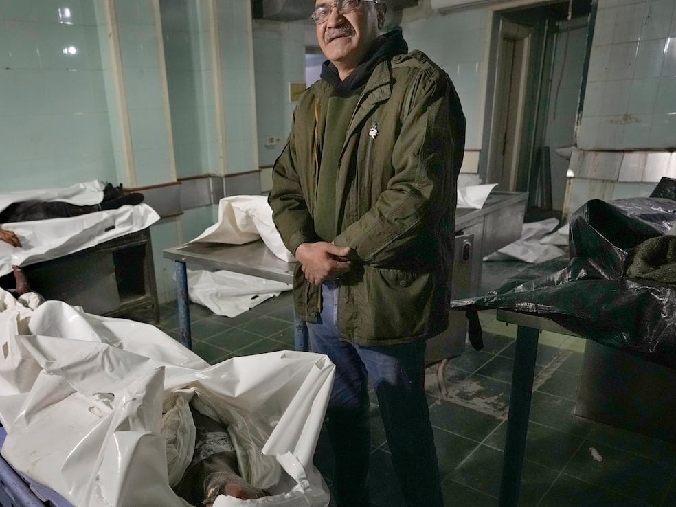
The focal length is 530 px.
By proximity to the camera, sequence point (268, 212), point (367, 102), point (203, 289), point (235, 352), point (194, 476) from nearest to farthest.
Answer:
point (194, 476), point (367, 102), point (268, 212), point (235, 352), point (203, 289)

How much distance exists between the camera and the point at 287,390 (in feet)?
4.39

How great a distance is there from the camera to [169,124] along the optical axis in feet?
13.1

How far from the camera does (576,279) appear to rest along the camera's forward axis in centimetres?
176

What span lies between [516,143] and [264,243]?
15.5 ft

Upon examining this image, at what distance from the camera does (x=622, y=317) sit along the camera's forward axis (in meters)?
1.48

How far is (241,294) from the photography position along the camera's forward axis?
4.23 m

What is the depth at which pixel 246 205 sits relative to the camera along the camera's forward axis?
2572 millimetres

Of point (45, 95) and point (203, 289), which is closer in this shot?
point (45, 95)

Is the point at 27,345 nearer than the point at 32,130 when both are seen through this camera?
Yes

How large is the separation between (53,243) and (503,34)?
15.7ft

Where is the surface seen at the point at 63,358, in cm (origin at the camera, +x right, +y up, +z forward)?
(-72, -28, 130)

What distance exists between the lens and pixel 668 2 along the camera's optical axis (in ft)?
14.6

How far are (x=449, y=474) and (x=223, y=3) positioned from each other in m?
3.77

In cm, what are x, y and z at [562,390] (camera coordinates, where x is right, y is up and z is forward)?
(115, -72, 287)

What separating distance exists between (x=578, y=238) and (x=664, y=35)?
349cm

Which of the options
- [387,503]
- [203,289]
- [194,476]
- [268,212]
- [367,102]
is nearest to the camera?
[194,476]

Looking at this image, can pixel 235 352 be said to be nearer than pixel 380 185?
No

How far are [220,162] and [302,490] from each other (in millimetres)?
3802

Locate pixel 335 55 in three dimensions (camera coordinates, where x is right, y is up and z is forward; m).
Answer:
(-0.01, 0.54, 1.50)

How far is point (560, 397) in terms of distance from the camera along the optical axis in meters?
2.79

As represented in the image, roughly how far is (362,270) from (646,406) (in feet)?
5.63

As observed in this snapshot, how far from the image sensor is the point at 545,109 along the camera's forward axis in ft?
22.9
